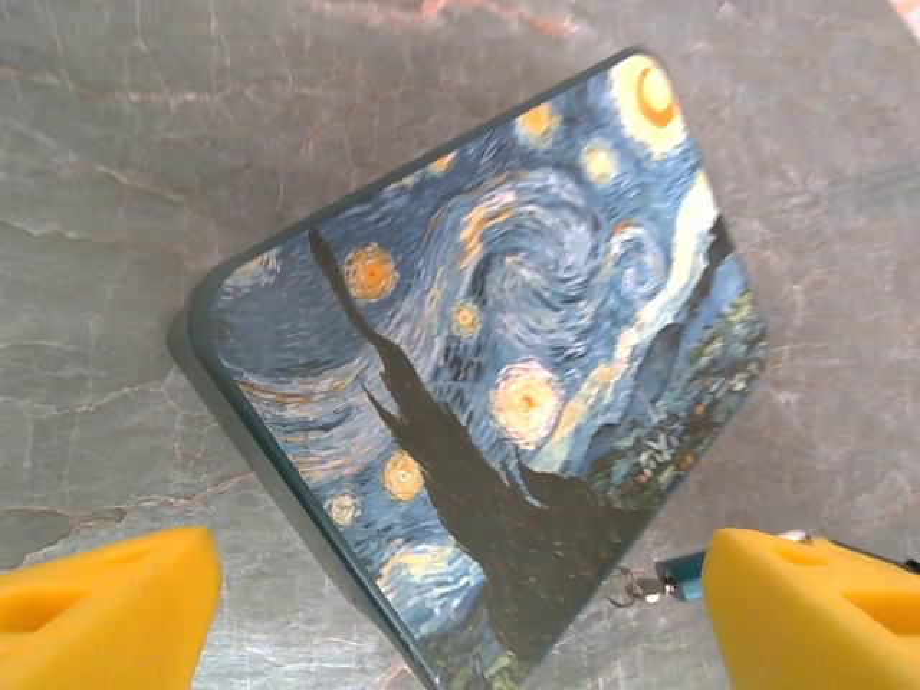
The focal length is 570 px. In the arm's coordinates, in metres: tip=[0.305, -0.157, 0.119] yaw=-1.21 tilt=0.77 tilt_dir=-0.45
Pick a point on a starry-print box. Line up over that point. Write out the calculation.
Starry-print box: at (470, 370)
Spot straight below the gripper: (363, 511)
Offset right in the image ≈ 0.029 m
Offset up in the image ≈ 0.031 m
Image right, in the arm's axes = (cos(yaw), sin(yaw)) = (cos(-1.21), sin(-1.21)) = (0.353, -0.936)
Image up, in the arm's axes = (-sin(yaw), cos(yaw)) = (0.936, 0.353)
Move = offset right × image right + offset up × image up = 0.029 × (0.353, -0.936) + 0.031 × (0.936, 0.353) = (0.039, -0.016) m
Goal = tip + move = (0.305, -0.157) + (0.039, -0.016) = (0.344, -0.173) m
Distance to move = √(0.039² + (-0.016)²) = 0.042 m
Already lined up (within 0.02 m)? 0.042 ≥ 0.02, so no
